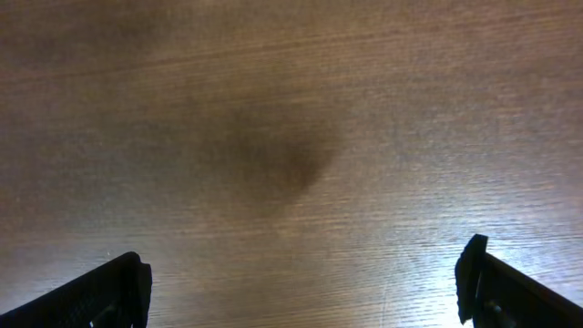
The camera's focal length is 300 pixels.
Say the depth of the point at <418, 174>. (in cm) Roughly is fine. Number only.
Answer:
17
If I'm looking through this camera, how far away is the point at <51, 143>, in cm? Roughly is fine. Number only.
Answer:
19
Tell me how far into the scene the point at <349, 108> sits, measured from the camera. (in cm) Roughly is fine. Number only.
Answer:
17
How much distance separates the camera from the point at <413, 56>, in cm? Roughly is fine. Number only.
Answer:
17
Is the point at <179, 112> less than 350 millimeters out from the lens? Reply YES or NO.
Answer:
YES
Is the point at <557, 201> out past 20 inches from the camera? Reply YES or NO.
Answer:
NO
